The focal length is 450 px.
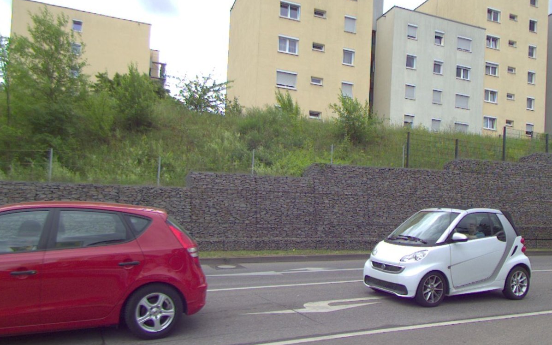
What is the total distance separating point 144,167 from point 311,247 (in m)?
6.16

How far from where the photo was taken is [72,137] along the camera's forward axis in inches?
633

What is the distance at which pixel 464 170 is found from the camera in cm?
1697

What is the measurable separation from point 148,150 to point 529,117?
43750 millimetres

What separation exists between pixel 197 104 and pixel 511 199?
14.2 meters

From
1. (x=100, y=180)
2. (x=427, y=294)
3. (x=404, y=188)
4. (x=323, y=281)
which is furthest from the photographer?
(x=404, y=188)

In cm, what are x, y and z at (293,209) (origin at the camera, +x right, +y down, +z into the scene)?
(56, 114, 1452)

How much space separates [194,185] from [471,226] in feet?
27.2

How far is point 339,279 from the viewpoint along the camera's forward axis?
8.56m

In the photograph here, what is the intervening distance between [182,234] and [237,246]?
766cm

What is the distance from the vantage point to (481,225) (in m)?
7.68

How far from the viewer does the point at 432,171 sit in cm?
1644

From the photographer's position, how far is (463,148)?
1989cm

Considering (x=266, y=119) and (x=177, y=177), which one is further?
(x=266, y=119)

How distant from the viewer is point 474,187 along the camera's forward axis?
55.9 feet

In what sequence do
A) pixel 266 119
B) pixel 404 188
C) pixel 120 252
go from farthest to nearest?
pixel 266 119 → pixel 404 188 → pixel 120 252

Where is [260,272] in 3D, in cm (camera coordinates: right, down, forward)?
(-32, 201, 939)

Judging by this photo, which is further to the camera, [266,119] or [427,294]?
[266,119]

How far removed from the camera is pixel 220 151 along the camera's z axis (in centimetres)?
1697

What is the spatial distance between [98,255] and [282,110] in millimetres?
17163

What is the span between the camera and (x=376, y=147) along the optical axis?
18.9 meters

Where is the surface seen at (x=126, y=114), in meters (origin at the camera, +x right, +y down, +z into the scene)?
(-5.85, -2.16, 18.43)

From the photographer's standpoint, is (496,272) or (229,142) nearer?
(496,272)
